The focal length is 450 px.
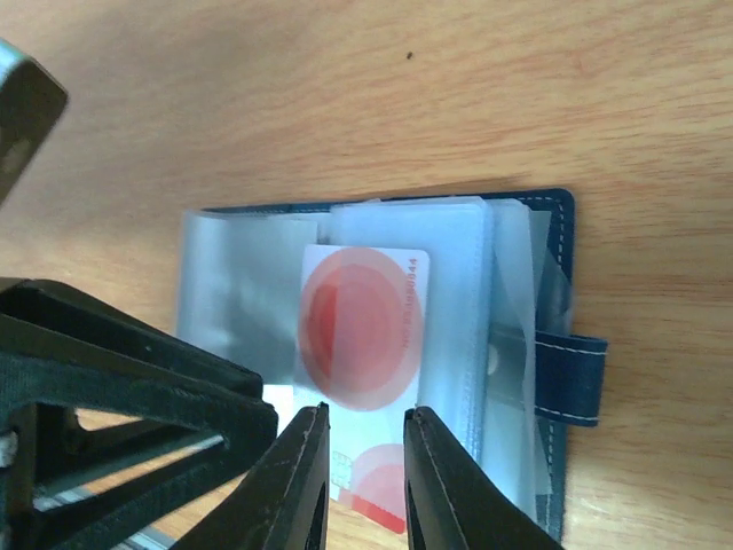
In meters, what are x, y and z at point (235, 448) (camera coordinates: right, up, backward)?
(-0.035, -0.048, -0.121)

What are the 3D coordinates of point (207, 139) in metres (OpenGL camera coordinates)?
(-0.073, 0.062, -0.211)

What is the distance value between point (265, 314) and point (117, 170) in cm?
14.6

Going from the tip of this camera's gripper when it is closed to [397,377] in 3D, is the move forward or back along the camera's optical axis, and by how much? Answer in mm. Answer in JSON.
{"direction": "forward", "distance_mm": 41}

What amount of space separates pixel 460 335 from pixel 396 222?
0.130 ft

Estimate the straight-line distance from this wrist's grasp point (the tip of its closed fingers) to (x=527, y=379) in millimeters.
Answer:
48

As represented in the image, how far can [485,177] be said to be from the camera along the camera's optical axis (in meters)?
0.141

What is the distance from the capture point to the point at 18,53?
0.097m

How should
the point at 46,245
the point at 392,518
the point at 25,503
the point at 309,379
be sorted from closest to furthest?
the point at 25,503 < the point at 392,518 < the point at 309,379 < the point at 46,245

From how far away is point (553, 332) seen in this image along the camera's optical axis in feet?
0.398

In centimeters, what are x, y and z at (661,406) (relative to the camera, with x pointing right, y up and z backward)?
(7.7, -3.5, -11.5)

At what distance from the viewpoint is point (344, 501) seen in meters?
0.145

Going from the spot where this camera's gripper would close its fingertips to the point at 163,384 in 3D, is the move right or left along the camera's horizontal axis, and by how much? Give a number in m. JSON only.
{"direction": "left", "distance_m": 0.049}

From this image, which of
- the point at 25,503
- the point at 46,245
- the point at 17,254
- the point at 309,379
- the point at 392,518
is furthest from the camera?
the point at 17,254

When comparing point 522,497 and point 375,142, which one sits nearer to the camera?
point 522,497

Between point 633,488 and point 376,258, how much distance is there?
0.310 feet

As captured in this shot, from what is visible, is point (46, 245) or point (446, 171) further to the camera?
point (46, 245)

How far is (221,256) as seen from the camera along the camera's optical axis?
18.8cm

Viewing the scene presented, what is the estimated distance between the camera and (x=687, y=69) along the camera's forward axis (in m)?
0.114

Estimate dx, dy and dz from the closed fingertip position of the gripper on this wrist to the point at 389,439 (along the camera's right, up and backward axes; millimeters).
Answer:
(8, -17, -42)

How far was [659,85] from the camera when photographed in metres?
0.117

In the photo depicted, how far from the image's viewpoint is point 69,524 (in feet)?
0.346

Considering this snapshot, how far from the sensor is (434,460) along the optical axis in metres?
0.070

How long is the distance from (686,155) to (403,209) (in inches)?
2.96

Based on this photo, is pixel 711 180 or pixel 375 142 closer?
pixel 711 180

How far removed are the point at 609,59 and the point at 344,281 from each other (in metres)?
0.101
